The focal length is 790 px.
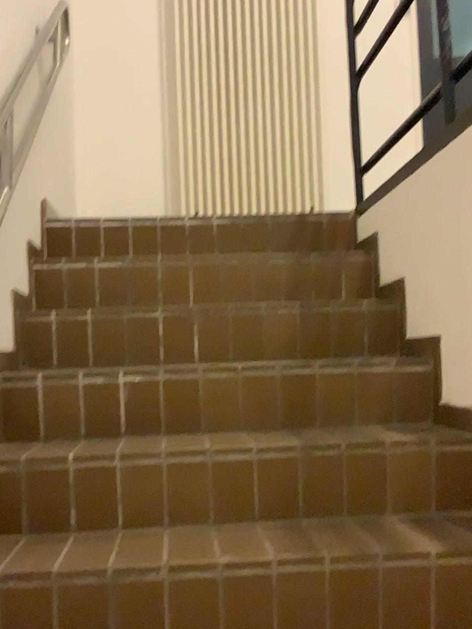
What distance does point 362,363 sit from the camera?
2215 millimetres

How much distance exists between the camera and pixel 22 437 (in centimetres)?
205

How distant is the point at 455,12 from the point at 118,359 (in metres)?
3.24

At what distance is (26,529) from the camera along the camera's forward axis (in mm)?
1720

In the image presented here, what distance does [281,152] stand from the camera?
162 inches

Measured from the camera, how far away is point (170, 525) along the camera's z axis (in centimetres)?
177

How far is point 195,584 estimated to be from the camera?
4.98ft

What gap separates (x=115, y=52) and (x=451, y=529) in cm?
333

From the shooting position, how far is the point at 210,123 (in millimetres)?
4153

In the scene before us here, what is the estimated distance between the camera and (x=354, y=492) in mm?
1848

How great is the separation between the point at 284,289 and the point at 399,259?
41cm

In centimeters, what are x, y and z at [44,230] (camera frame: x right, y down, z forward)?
(-74, -33, 306)

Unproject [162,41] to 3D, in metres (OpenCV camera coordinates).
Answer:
(-0.39, -1.46, 4.22)

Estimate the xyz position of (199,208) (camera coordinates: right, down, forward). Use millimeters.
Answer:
(-189, -555, 4116)

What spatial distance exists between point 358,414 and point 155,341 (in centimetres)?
64

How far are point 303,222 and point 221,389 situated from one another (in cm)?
120

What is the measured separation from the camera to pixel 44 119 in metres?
3.72

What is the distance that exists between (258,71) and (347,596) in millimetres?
3199
